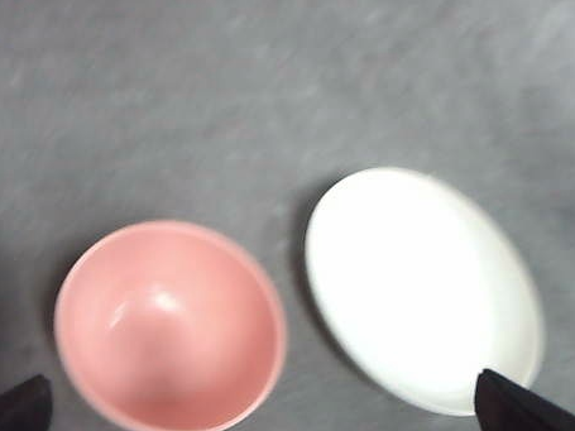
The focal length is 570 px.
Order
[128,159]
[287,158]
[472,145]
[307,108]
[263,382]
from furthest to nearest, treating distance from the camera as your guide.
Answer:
1. [472,145]
2. [307,108]
3. [287,158]
4. [128,159]
5. [263,382]

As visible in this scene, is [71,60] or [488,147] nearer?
[71,60]

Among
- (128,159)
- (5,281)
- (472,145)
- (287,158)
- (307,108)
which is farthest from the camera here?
(472,145)

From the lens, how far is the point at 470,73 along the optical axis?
65.6 cm

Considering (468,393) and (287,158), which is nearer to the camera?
(468,393)

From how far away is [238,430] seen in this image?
13.24 inches

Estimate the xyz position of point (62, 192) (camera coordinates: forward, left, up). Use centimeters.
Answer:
(37.1, 14.6, 1.5)

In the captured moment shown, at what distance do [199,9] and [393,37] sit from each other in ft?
0.721

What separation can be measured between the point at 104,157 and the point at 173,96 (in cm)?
8.7

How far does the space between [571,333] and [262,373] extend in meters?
0.323

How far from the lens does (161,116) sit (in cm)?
44.0

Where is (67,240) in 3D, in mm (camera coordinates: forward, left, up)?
(355, 138, -16)

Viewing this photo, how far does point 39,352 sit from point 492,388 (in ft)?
0.890

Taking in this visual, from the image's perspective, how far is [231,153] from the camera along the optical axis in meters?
0.450

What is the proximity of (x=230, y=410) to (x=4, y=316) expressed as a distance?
0.138 metres

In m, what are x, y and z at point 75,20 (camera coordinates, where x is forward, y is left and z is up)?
(0.455, 0.166, 0.152)

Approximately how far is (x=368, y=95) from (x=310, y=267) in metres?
0.231

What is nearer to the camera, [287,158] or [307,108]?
[287,158]

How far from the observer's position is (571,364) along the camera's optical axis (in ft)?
1.576

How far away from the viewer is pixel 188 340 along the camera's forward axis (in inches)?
13.39

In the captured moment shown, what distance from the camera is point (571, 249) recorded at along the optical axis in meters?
0.563

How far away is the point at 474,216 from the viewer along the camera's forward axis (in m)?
0.490

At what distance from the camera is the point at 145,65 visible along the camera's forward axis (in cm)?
46.2
